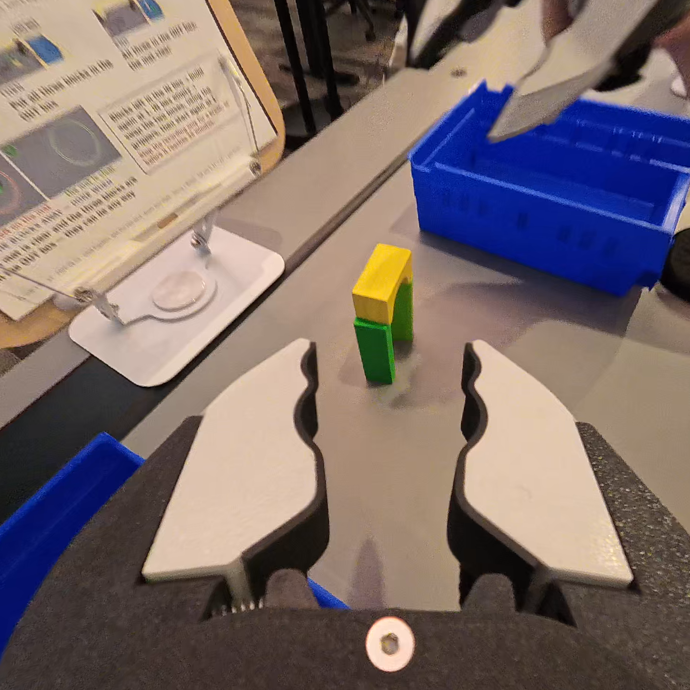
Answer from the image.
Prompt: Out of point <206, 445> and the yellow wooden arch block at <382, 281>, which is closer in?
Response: point <206, 445>

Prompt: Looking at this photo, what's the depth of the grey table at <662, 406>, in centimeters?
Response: 33.7

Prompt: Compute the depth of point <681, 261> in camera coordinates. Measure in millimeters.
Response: 411

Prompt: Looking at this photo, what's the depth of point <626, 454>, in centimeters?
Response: 31.9

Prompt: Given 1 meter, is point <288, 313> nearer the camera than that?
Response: Yes

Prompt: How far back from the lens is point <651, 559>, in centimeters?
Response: 5.6

